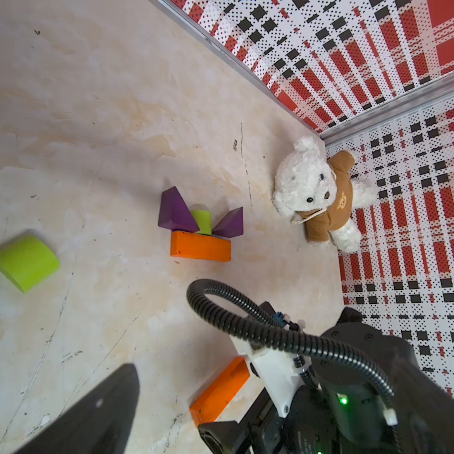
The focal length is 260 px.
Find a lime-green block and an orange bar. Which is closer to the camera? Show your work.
Lime-green block: pixel (24, 261), depth ≈ 20.5 cm
Orange bar: pixel (201, 246), depth ≈ 34.2 cm
Depths: 20.5 < 34.2
Answer: lime-green block
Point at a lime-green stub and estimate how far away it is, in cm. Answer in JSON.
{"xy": [202, 221], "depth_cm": 35.3}
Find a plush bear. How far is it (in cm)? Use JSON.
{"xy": [321, 197], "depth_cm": 49.5}
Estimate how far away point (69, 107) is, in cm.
26.2
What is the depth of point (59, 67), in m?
0.26
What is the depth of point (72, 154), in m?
0.26
